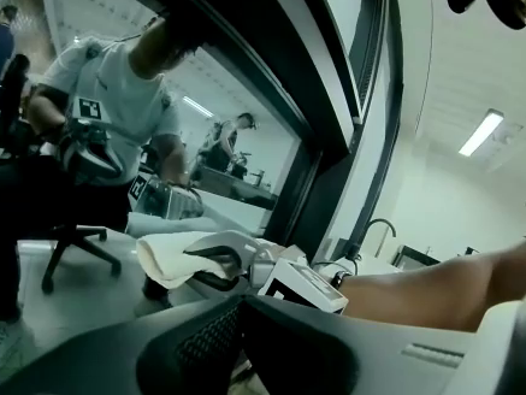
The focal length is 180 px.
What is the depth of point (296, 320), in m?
0.071
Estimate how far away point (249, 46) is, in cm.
22.4
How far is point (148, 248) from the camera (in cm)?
19.1
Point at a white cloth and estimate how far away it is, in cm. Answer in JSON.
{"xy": [165, 264], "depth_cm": 18.7}
